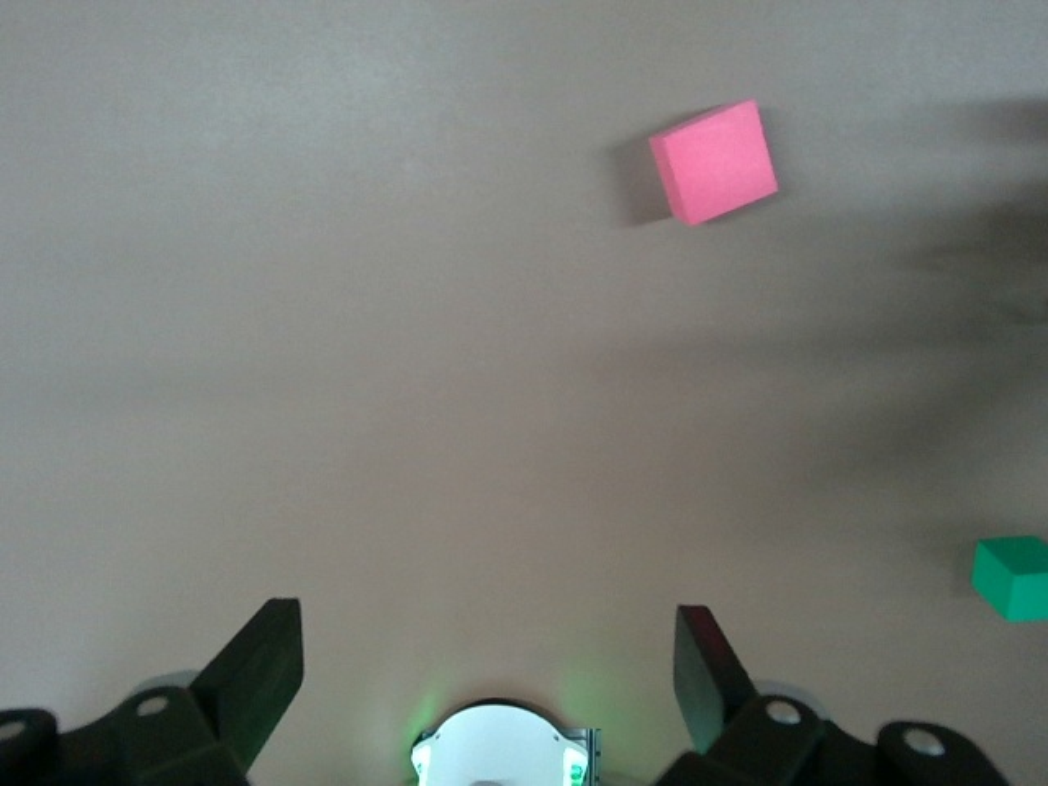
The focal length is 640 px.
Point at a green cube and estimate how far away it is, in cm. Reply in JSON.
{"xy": [1009, 577], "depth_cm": 52.9}
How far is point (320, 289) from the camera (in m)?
0.500
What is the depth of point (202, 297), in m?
0.506
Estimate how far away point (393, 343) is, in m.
0.516
